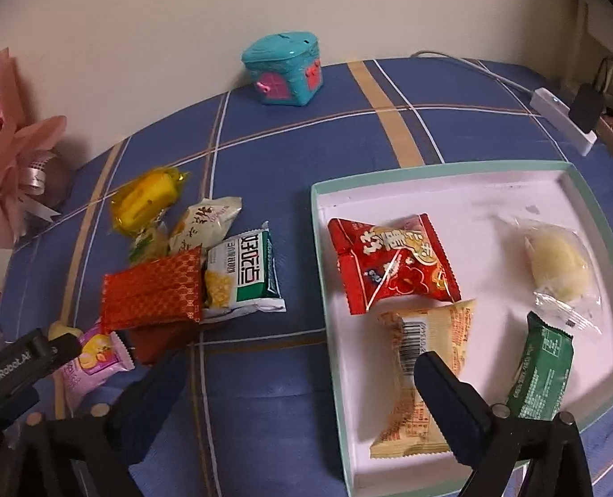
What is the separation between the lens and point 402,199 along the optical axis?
22.3 cm

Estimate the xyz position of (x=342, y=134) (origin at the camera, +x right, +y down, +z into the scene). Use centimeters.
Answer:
(3.9, -12.3, 27.6)

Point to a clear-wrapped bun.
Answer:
[561, 265]

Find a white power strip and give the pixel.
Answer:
[561, 114]

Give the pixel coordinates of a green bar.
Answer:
[543,368]

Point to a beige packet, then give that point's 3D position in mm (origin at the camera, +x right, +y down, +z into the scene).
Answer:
[410, 408], at (58, 86, 125)

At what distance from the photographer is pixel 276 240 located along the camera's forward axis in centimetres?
23.1

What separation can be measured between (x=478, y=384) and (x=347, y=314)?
0.111m

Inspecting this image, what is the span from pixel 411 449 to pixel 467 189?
214 millimetres

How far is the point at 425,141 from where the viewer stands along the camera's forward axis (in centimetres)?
25.3

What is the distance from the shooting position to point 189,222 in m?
0.238

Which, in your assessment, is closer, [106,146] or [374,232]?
[374,232]

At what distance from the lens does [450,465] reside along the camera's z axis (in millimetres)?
123

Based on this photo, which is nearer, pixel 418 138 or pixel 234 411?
pixel 234 411

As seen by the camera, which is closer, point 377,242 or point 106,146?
point 377,242

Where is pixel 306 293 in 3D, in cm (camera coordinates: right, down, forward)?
(0.0, 3.4, 20.4)

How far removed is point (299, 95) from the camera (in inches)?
11.97

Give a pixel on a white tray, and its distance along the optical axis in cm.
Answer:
(382, 178), 21.2 cm

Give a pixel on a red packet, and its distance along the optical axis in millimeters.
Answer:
(396, 261), 155 millimeters

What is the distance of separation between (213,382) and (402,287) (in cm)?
15.5

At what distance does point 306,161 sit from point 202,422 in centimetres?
25.5

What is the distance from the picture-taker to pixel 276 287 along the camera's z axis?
0.205 metres

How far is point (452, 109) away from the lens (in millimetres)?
273
